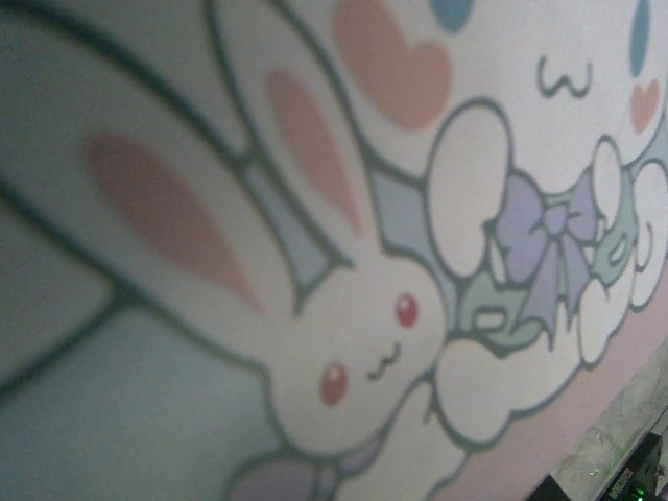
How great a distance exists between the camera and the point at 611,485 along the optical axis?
13.43 inches
